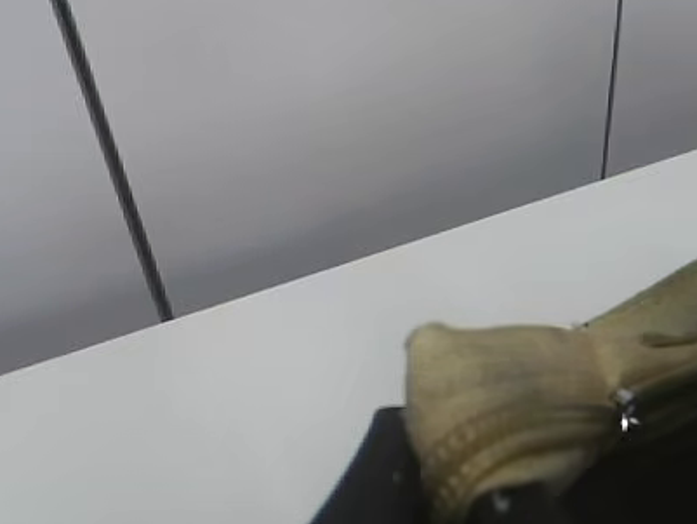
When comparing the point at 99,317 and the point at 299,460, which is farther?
the point at 99,317

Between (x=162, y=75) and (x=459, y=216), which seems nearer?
(x=162, y=75)

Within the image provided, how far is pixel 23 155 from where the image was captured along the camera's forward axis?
1.610 ft

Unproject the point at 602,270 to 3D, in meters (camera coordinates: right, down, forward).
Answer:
(0.147, 0.005, 0.486)

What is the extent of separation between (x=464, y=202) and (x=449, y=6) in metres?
0.155

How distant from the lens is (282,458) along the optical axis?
1.355ft

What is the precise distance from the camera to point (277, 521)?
386 millimetres

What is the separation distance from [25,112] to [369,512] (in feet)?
1.435

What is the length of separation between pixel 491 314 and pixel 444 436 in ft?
1.227

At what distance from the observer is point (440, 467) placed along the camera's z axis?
0.099 metres

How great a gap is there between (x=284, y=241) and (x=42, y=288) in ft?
0.501

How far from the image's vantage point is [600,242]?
505 mm

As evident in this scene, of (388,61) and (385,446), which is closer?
(385,446)

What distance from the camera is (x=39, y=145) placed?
48.9cm

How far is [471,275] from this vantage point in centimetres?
49.8

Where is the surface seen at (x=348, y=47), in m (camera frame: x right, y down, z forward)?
(0.000, -0.130, 0.518)

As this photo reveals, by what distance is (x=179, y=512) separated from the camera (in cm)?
39.7
